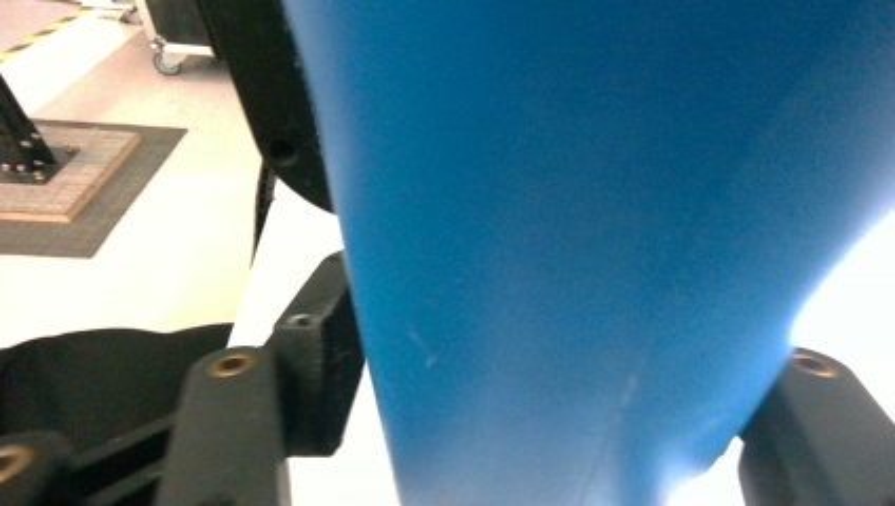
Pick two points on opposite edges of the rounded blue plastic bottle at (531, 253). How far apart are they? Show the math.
Physical size ≈ 5.2 cm
Opposite edges: (347, 253), (841, 253)
Apparent size = 841 - 347 = 494 px
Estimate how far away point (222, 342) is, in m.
0.32
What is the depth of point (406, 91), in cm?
3.8
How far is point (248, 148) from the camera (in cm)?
143.9
